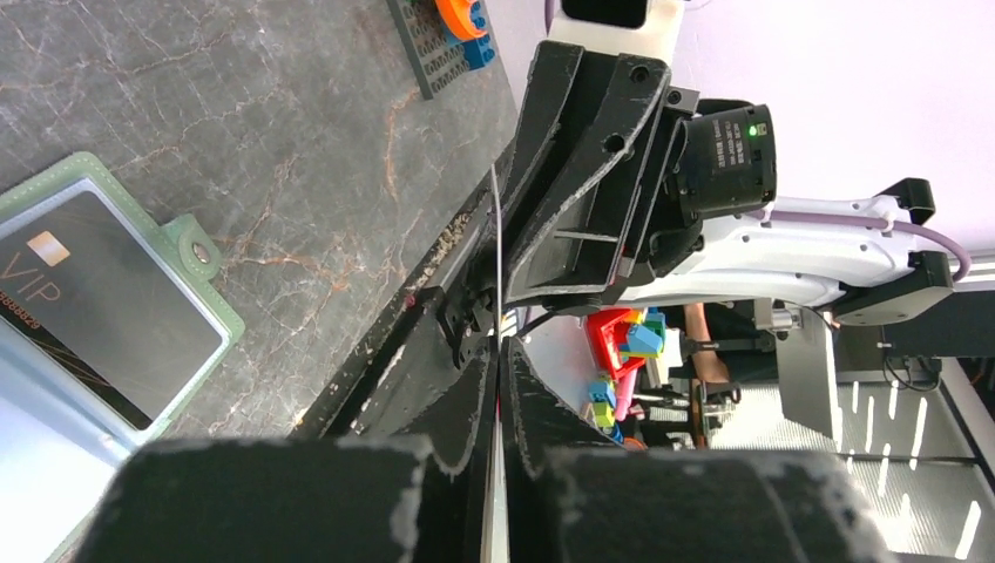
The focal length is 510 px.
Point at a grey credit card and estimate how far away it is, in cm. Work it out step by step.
Position in the image: (94, 302)
Edge pixels: (20, 226), (182, 388)
Size in pixels = √((182 − 20)² + (388 − 226)²) = 229 px
Actual size ≈ 8.5 cm
Depth = focal length × actual size / size in pixels = 510 × 8.5 / 229 = 18.9 cm
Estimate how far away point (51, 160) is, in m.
0.194
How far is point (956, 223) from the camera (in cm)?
67.9
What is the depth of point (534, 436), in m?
0.077
